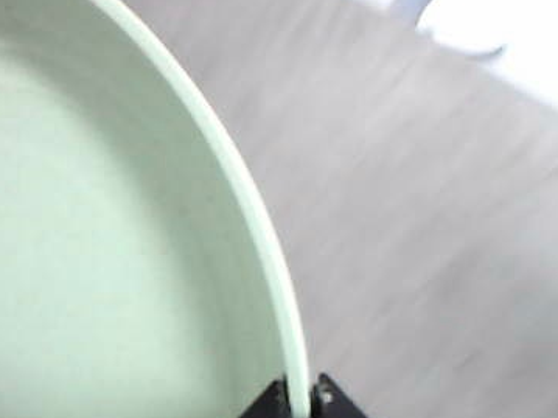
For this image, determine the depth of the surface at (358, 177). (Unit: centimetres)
~55.2 cm
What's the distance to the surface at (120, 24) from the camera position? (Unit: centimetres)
~13.6 cm
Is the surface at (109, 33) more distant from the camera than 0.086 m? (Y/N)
Y
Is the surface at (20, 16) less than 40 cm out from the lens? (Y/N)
Y
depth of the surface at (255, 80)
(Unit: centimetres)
~62.2 cm
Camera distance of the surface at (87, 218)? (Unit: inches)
~6.4 in
